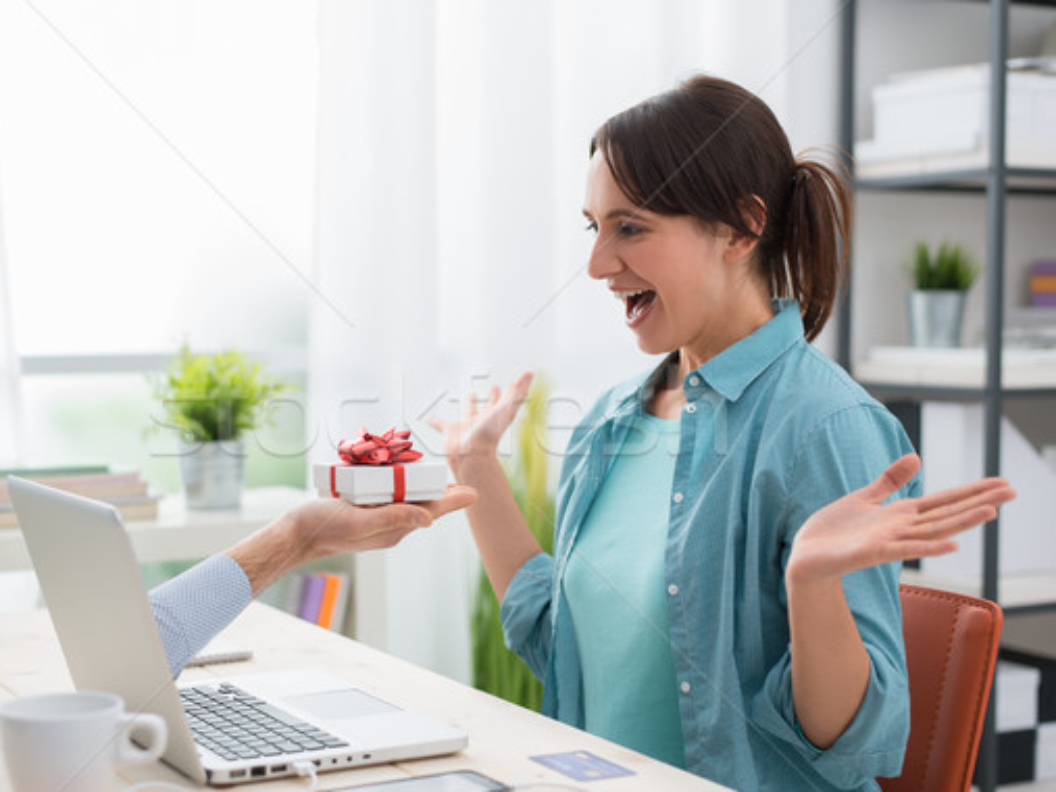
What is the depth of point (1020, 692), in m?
2.738
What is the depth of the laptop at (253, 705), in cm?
116.8
